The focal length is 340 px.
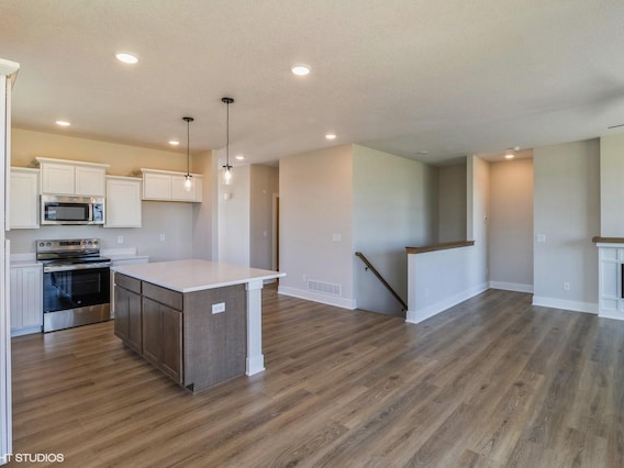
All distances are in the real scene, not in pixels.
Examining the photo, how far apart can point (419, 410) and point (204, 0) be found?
3.16m

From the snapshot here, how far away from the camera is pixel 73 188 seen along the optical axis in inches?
194

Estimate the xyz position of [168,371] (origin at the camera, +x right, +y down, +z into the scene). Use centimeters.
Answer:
(-126, 122, 309)

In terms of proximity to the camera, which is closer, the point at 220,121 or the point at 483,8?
the point at 483,8

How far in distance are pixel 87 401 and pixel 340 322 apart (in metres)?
3.06

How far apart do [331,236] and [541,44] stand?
406cm

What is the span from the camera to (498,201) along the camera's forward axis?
740 centimetres

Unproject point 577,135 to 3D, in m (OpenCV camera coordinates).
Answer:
(4.00, -1.48, 5.05)

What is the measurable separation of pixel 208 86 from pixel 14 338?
3.93 meters

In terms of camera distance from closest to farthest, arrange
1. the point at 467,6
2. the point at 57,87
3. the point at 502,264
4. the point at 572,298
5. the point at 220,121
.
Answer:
the point at 467,6
the point at 57,87
the point at 220,121
the point at 572,298
the point at 502,264

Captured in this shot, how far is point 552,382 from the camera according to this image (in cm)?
304

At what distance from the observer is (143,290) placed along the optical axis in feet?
11.4

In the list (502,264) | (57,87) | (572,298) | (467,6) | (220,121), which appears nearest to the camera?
(467,6)

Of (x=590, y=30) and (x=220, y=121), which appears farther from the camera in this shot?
(x=220, y=121)

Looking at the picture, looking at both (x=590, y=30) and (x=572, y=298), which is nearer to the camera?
(x=590, y=30)

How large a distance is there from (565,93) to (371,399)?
11.5 ft

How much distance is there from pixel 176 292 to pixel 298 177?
4011mm

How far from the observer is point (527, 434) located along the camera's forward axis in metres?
2.31

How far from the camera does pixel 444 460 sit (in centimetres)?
208

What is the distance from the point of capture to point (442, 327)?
4.68 metres

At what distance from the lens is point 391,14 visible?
216cm

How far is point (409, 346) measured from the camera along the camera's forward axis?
3977mm

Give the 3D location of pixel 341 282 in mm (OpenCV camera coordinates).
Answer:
(503, 836, 5868)
